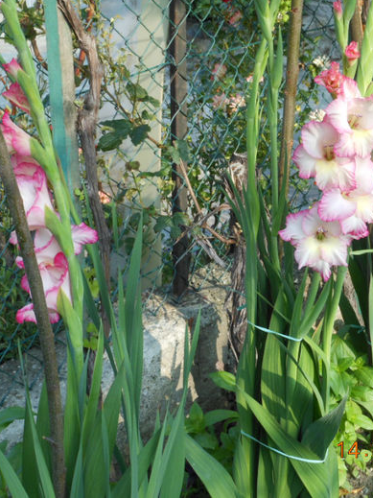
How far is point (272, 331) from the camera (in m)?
1.44
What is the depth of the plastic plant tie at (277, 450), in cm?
148.4
